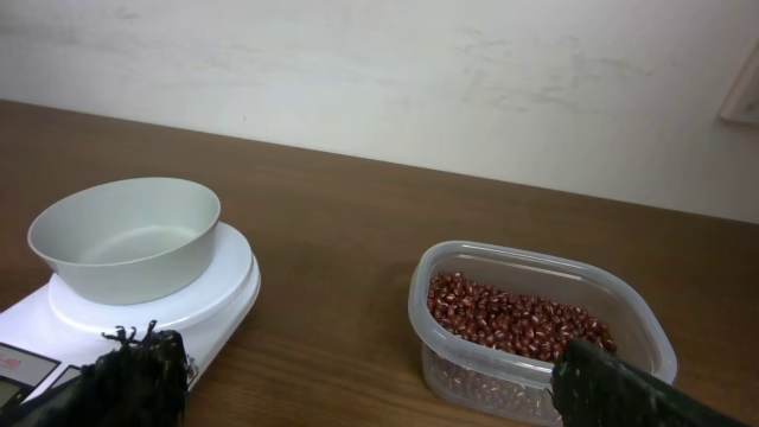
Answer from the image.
The left/right displacement of the bowl @ (x=122, y=237) relative to the tool tip is 21.6 centimeters to the left.
Horizontally, the scale @ (x=53, y=325) is offset from the gripper to the left.
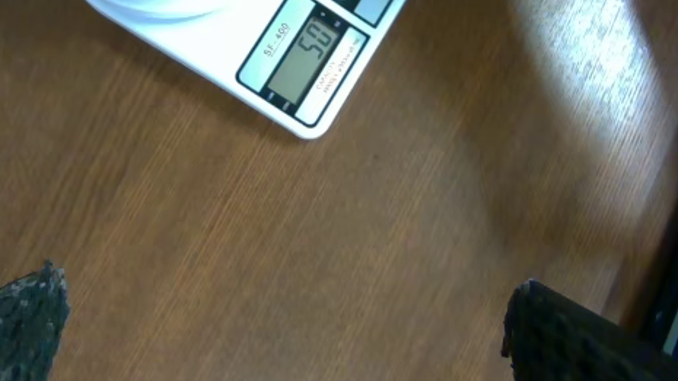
The left/right displacement of the scale @ (x=274, y=24) relative to the tool tip is 1.1 centimeters to the left.
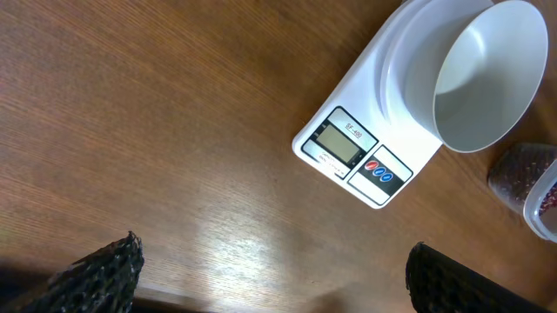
The left/right displacement of the scale @ (x=364, y=144) relative to the tool tip is 8.8 centimeters to the right.
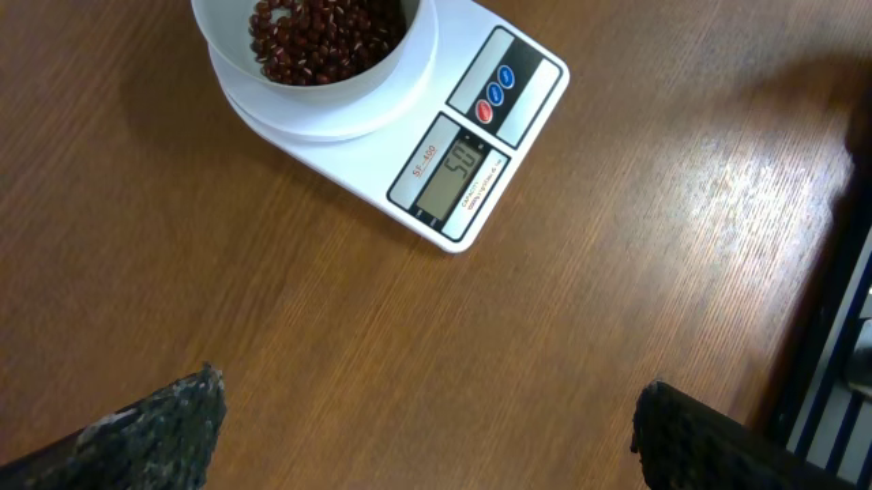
The left/right displacement of the bowl @ (x=225, y=25) relative to the tool tip is 11.7 centimeters to the left.
